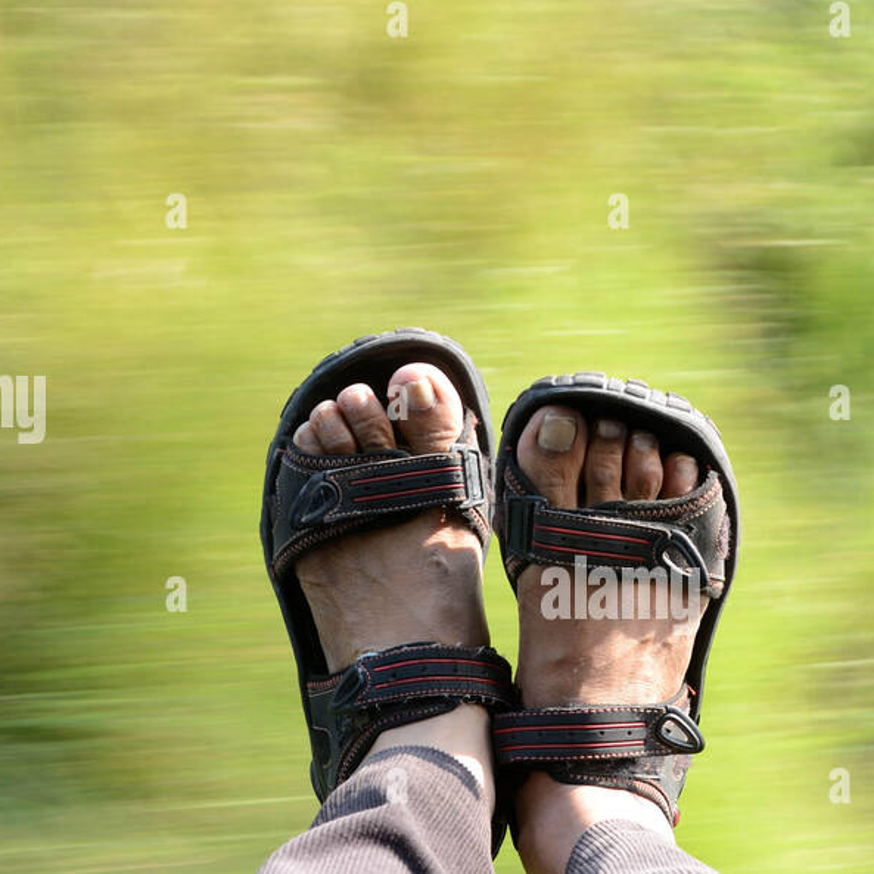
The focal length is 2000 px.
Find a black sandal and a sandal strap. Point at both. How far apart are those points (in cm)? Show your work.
Black sandal: at (369, 507), depth ≈ 97.9 cm
Sandal strap: at (607, 540), depth ≈ 97.7 cm
Offset in the image plane ≈ 11.8 cm
Depth offset = 97.9 - 97.7 = 0.2 cm
Straight-line distance = sqrt(offset in the image plane^2 + depth offset^2) = sqrt(11.8^2 + 0.2^2) = 11.8 cm
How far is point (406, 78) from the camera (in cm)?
103.0
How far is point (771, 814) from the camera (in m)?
0.975
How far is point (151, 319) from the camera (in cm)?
99.2
